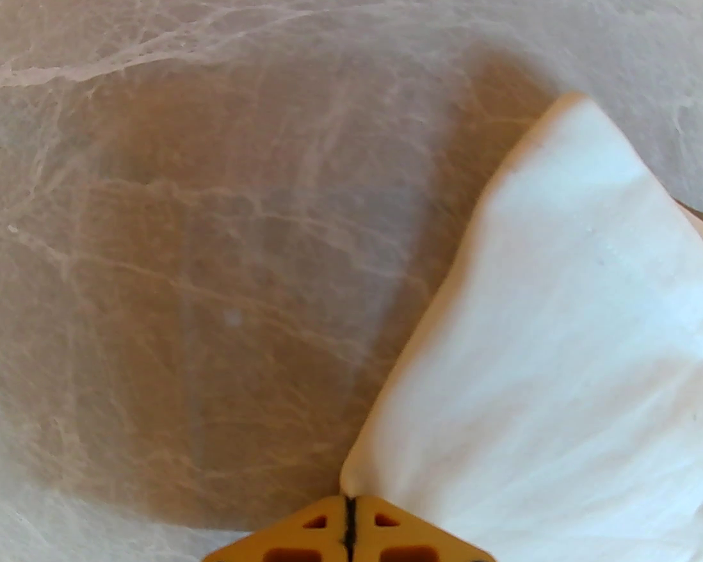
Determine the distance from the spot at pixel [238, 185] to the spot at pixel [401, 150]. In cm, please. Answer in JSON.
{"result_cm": 3.5}
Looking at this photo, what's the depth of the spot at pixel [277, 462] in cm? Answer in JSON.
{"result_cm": 9.0}
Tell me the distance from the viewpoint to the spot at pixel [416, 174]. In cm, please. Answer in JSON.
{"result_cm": 8.9}
